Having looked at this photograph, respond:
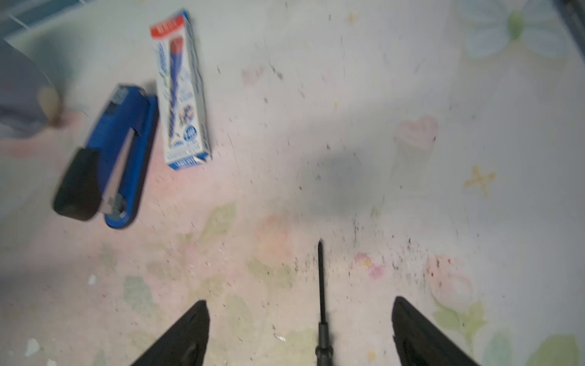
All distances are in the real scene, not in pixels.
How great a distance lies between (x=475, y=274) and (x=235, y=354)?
22.5 cm

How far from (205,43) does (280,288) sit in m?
0.298

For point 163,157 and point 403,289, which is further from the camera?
point 163,157

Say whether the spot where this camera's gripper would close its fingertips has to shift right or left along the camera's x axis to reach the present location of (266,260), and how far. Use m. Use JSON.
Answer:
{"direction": "left", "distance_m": 0.029}

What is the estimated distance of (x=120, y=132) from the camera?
0.224 meters

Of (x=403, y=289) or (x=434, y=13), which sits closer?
(x=403, y=289)

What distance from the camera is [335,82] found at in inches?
9.00

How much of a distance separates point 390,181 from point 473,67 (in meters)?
0.137

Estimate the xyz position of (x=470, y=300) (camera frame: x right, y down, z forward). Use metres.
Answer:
(0.145, 0.086, 0.171)

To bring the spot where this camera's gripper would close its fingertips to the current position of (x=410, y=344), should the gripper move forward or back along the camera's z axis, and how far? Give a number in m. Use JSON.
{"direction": "back", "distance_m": 0.018}

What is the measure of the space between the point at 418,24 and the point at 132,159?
0.354 meters

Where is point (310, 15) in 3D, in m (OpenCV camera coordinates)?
(0.017, -0.199, 0.250)

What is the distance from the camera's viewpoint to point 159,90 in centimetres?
25.1

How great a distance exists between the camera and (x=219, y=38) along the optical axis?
0.268 m

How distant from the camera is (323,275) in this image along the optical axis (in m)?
0.194

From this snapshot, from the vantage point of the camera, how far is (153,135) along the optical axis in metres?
0.255

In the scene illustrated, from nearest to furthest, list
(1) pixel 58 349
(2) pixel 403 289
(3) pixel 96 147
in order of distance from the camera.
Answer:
1. (2) pixel 403 289
2. (3) pixel 96 147
3. (1) pixel 58 349

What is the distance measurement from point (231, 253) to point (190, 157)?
10.9cm

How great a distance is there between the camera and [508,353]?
16.0cm

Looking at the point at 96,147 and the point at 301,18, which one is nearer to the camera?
the point at 96,147

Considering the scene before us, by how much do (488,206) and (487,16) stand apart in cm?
18.6

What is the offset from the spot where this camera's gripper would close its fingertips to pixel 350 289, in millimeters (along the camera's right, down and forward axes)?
(50, 34, 94)

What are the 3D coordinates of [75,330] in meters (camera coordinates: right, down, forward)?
(-0.250, 0.147, 0.231)

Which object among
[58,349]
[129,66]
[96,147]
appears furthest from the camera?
[129,66]

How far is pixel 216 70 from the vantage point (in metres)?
0.260

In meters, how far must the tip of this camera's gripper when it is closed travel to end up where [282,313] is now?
0.117

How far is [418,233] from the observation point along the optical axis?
7.34 inches
